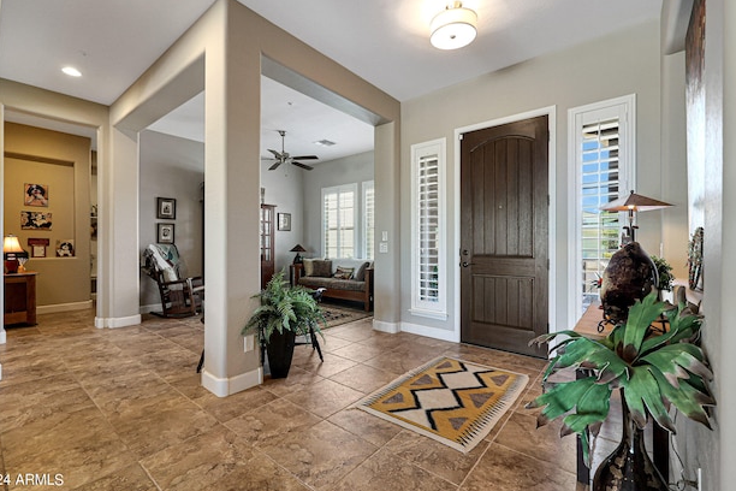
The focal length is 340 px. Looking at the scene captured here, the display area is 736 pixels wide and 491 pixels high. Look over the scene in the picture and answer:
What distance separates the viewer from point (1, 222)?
3.87 m

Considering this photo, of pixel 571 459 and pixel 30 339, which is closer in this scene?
pixel 571 459

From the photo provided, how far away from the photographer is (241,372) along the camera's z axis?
2594 mm

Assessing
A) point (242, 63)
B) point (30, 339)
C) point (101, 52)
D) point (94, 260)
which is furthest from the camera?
point (94, 260)

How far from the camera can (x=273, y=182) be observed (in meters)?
7.84

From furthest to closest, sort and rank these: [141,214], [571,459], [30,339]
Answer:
[141,214], [30,339], [571,459]

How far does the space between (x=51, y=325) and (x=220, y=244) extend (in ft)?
13.0

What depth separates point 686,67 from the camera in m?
2.23

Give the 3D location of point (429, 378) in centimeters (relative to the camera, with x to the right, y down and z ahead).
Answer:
(52, 112, 287)

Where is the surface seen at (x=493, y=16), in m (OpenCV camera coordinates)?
(1.03, -1.88, 2.80)

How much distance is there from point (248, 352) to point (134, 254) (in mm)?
3234

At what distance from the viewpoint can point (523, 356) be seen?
344 centimetres

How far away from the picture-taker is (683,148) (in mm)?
2480

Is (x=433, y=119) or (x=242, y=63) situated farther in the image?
(x=433, y=119)

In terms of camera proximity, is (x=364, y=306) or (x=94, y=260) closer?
(x=364, y=306)

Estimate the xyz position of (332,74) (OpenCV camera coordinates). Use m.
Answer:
(-0.37, -1.76, 3.48)

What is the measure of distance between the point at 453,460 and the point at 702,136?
1876 millimetres

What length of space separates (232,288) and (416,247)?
2.42 m

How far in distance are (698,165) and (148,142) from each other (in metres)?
6.86

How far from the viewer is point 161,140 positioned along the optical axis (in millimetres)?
5919

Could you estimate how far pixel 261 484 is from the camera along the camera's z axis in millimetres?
1595

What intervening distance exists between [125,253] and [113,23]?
2928 millimetres

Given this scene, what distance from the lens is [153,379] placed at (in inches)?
110
